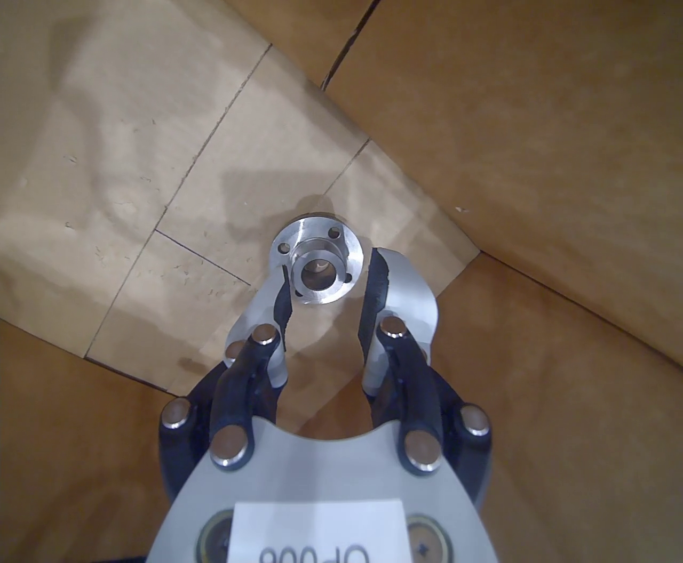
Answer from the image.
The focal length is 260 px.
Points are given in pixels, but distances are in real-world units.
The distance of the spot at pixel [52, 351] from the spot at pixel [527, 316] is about 287 millimetres.
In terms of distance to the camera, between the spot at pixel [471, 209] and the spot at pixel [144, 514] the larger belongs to the spot at pixel [144, 514].
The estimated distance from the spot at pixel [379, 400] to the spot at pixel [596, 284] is 83 millimetres.
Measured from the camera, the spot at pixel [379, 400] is 82 millimetres away.
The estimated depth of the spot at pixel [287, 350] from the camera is 187 millimetres.
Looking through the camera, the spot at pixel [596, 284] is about 80 millimetres away.
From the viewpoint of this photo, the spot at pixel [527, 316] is 128 millimetres away.
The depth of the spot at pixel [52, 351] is 156 millimetres.
